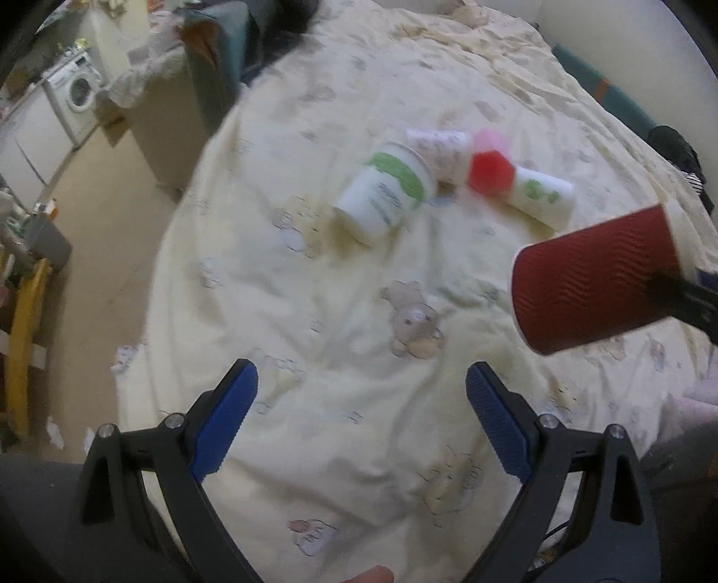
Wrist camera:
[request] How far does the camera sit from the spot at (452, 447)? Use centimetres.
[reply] Maybe 16.9 cm.
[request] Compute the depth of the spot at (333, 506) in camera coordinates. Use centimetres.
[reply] The spot at (333, 506) sits about 13.0 cm away.
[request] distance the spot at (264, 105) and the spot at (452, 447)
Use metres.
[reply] 0.425 m
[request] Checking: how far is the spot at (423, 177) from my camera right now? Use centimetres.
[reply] It's about 22.7 cm away.
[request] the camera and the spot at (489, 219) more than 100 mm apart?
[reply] yep
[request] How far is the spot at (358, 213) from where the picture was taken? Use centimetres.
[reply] Close to 22.1 cm.
